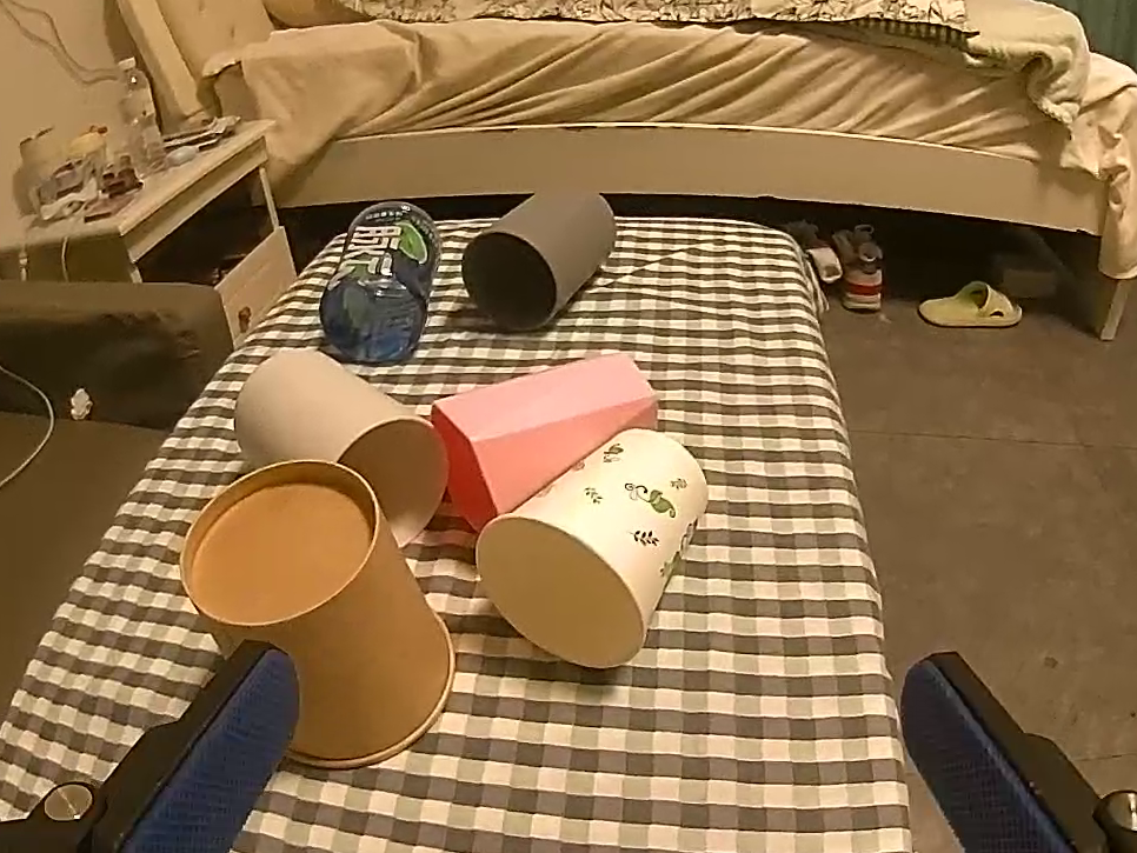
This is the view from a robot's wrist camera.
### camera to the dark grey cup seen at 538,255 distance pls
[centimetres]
about 44 cm

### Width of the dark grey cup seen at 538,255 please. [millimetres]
about 67 mm

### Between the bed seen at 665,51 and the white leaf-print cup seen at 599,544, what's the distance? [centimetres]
about 116 cm

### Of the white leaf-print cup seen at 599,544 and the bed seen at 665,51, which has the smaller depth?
the white leaf-print cup

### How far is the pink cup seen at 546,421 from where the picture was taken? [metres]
about 0.31 m

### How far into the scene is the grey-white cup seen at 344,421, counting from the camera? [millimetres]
about 289 mm

